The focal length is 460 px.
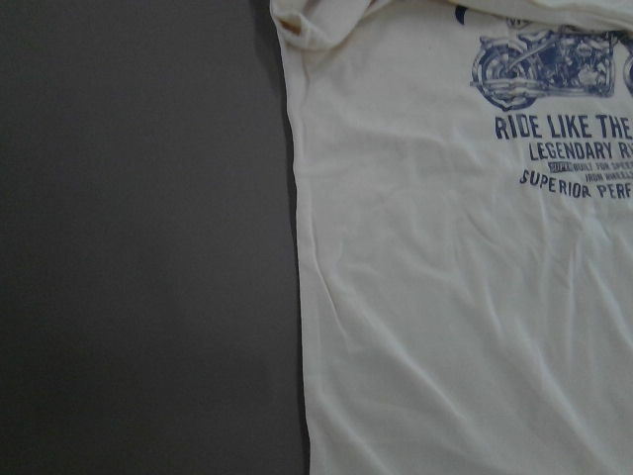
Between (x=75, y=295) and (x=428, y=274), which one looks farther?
(x=428, y=274)

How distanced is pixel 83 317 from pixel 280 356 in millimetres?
100

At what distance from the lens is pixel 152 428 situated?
223mm

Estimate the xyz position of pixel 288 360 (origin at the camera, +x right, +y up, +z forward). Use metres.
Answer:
(-0.015, -0.063, 0.242)

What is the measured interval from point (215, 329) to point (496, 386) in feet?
0.53

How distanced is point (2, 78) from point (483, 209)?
281 millimetres

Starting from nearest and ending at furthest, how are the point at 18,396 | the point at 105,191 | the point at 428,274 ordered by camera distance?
the point at 18,396, the point at 105,191, the point at 428,274

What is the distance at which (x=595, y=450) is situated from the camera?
264 millimetres

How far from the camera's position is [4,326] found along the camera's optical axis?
0.722 feet

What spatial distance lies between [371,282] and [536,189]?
0.13 meters

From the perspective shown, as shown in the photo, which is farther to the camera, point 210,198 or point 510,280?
point 510,280

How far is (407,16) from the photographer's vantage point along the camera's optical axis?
0.30 m

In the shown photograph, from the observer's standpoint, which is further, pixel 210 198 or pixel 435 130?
pixel 435 130

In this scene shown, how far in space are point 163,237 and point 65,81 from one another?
0.337ft

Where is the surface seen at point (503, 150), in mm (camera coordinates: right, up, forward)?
(118, 56, 291)

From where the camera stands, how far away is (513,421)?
0.26 metres

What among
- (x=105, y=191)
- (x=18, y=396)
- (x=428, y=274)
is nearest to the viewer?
(x=18, y=396)

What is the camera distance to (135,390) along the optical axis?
0.23 metres

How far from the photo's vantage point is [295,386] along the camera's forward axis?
0.787 ft

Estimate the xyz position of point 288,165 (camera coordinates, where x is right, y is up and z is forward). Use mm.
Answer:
(-17, 43, 265)

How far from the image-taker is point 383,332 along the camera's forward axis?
0.26m

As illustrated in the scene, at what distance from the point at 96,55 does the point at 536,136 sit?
272 mm

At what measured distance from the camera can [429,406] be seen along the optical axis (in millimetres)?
251
